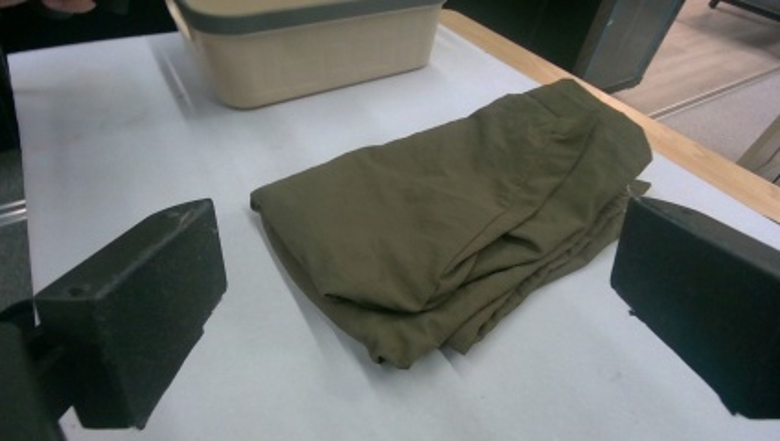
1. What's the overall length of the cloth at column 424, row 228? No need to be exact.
26 centimetres
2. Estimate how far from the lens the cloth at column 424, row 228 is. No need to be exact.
26 centimetres
